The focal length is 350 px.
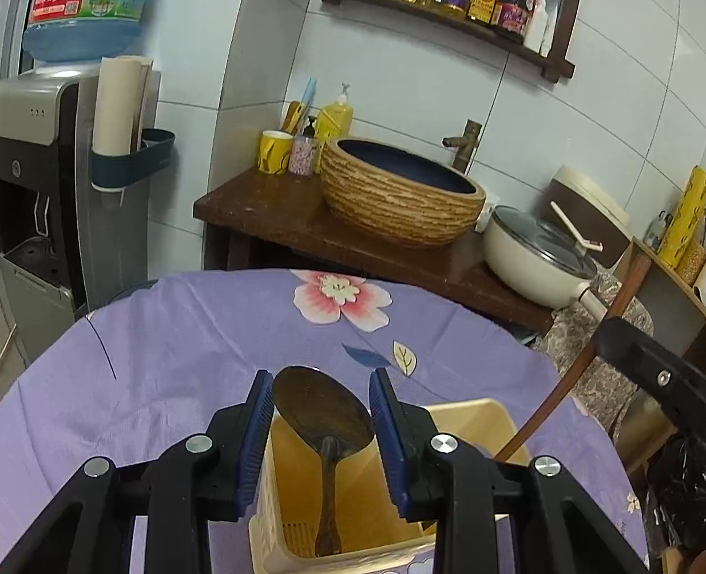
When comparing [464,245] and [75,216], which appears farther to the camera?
[464,245]

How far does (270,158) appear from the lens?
85.6 centimetres

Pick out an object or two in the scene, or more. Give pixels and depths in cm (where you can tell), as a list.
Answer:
- wooden counter [268, 212]: 68.0 cm
- woven basin [399, 194]: 61.5 cm
- cream pan [536, 257]: 60.7 cm
- water dispenser [39, 189]
- purple floral tablecloth [187, 349]: 33.2 cm
- dark wooden spoon [322, 418]

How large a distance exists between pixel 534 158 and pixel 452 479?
1097 mm

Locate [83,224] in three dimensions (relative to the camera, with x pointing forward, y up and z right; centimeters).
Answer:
(50.9, 11.9, -50.3)

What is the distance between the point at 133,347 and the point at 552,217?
3.035ft

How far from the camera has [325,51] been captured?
848 mm

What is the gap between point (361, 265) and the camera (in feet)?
2.146

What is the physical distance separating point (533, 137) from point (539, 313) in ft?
1.863

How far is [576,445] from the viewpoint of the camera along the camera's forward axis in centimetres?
35.9

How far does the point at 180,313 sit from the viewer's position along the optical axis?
1.196 ft

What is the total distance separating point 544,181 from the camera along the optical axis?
3.111 ft

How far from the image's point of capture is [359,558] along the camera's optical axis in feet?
0.346

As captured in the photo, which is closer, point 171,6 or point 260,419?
point 260,419

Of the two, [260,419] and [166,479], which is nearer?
[166,479]

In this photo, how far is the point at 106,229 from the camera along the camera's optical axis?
590 mm

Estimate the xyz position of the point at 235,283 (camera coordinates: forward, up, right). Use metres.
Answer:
(0.436, 0.004, -0.152)
